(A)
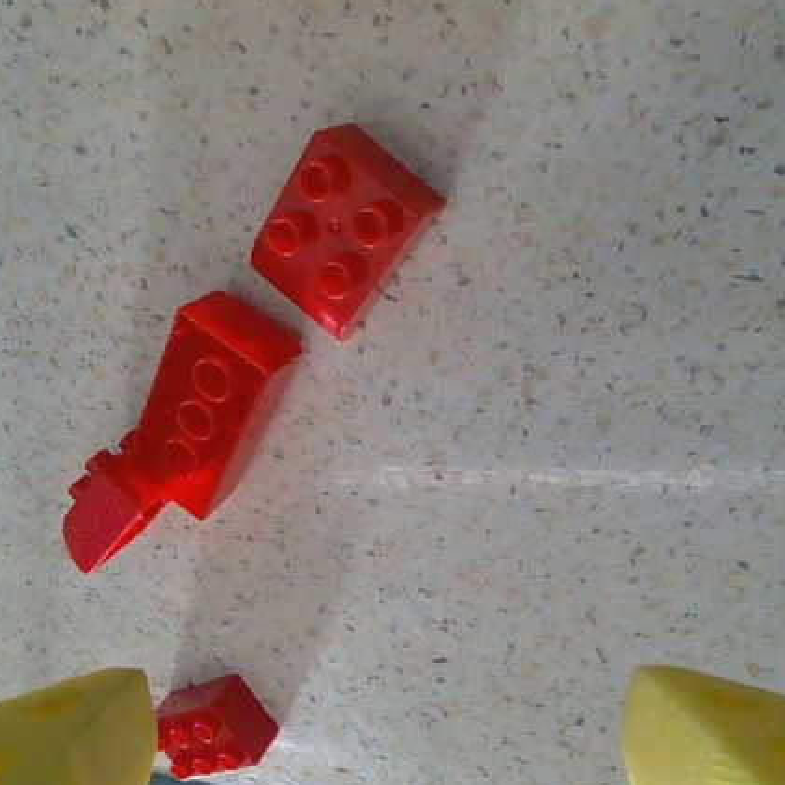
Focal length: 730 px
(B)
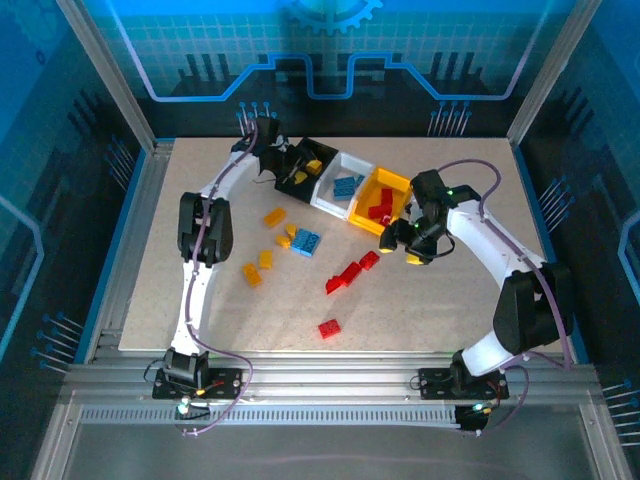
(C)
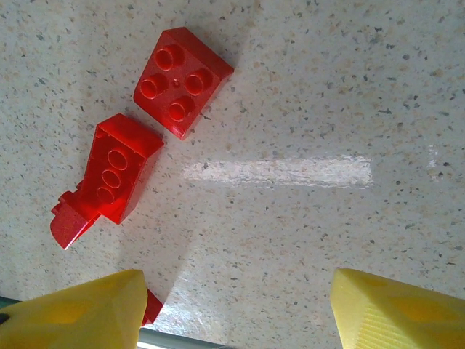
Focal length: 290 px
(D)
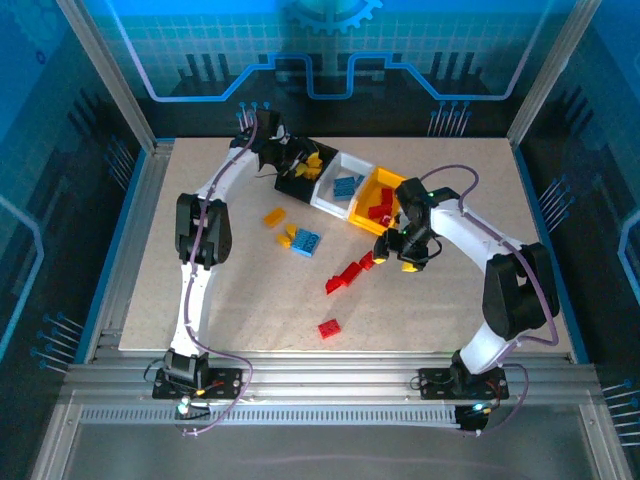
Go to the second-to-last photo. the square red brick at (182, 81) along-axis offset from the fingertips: 63 millimeters.
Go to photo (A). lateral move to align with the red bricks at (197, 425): Left: 54 millimeters.
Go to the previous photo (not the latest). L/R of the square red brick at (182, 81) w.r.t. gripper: Left.
